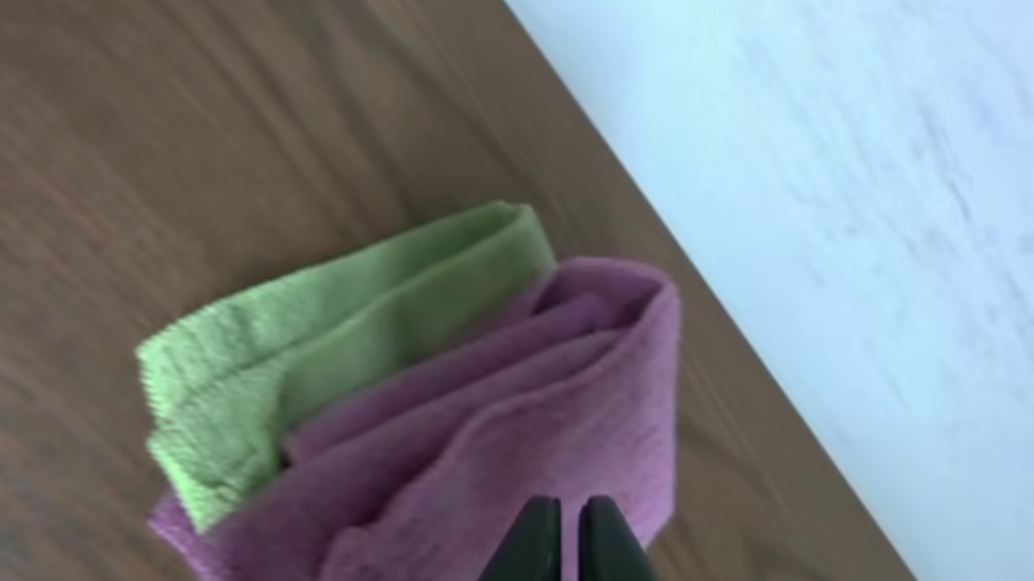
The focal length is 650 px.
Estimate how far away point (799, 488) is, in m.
0.442
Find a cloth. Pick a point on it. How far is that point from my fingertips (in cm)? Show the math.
Where the fingertips would meet: pixel (559, 528), depth ≈ 9.5 cm
Cloth: pixel (310, 336), depth ≈ 21.6 cm
Forward = object depth - fingertip depth = 21.6 - 9.5 = 12.1 cm
Right of the fingertips ≈ -8.5 cm
Down from the fingertips ≈ -2.1 cm
Total distance = √(forward² + right² + down²) = √(12.1² + (-8.5)² + (-2.1)²) = 14.9 cm
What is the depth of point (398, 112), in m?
0.297
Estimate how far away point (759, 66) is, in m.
0.338
